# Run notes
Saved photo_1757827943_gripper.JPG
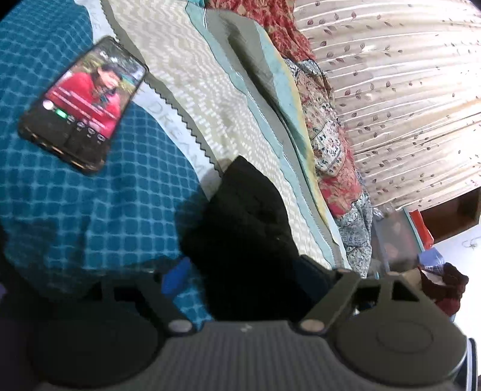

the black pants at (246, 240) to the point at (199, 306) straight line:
65 millimetres
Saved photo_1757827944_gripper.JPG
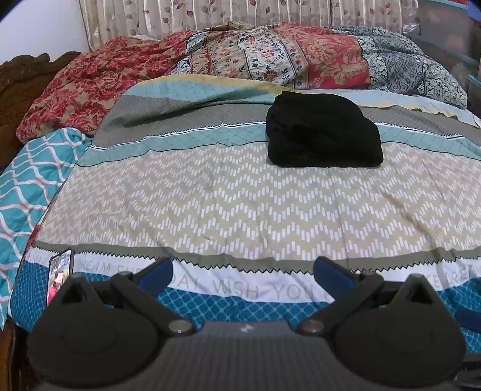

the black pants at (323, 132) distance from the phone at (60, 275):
540 millimetres
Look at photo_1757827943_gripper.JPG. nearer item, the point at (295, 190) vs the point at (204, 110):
The point at (204, 110)
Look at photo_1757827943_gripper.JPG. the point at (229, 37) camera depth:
502 millimetres
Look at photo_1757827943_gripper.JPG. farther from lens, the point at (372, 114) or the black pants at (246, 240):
The point at (372, 114)
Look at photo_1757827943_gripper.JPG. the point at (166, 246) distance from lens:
162 millimetres
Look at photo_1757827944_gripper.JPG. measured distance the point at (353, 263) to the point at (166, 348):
255 millimetres
